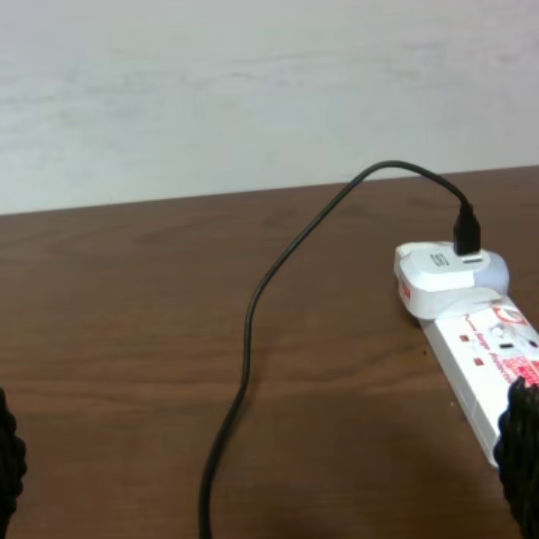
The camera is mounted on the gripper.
Camera's-eye view: which sideways move, right or left, would risk hitting the white adapter at (452, 277)?
a) left
b) right
Answer: b) right
Would you need to add to the white adapter at (452, 277)'s x-coordinate to reach the centre's x?
a) no
b) yes
Answer: a) no
